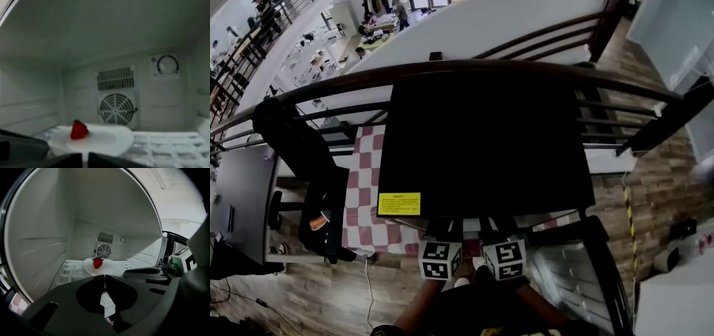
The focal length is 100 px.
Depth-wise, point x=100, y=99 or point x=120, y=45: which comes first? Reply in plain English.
Point x=120, y=45, by the look of it.

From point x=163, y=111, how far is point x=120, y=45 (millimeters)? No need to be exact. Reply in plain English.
About 161 mm apart.

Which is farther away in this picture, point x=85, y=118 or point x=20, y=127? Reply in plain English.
Point x=85, y=118 is further away.

